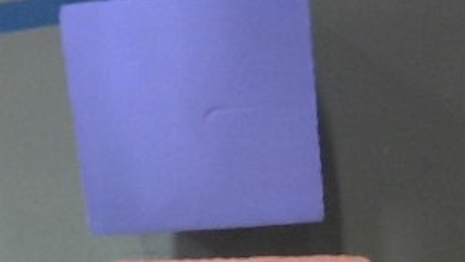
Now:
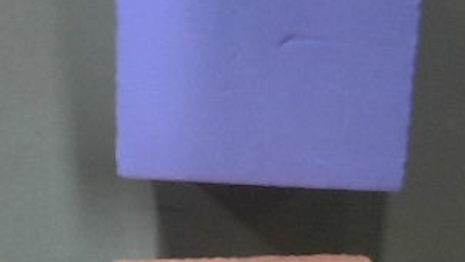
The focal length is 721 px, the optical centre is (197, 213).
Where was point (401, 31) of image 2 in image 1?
[301, 93]
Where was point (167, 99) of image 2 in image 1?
[121, 170]
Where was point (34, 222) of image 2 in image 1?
out of view
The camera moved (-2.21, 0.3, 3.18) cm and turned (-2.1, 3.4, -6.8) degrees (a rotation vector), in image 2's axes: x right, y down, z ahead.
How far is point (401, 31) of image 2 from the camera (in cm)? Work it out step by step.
In image 1: (301, 93)
Lens distortion: small
Without the rotation = (301, 93) rotated by (2.1, -3.4, 6.8) degrees = (273, 77)
Disparity in x = 273 - 401 = -128 px
Pixels from centre = 273 - 197 = 76 px
Depth = (focal length · move right - pixels from centre · move ahead) / disparity = (721 · (-2.21) - 76 · 3.18) / (-128) = (-1593.41 - 241.68) / (-128) = -1835.09 / (-128) = 14.3 cm
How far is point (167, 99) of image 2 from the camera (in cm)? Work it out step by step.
In image 1: (121, 170)
Lens distortion: small
Without the rotation = (121, 170) rotated by (2.1, -3.4, 6.8) degrees = (84, 132)
Disparity in x = 84 - 167 = -83 px
Pixels from centre = 84 - 197 = -113 px
Depth = (focal length · move right - pixels from centre · move ahead) / disparity = (721 · (-2.21) - (-113) · 3.18) / (-83) = (-1593.41 - (-359.34)) / (-83) = -1234.07 / (-83) = 14.9 cm
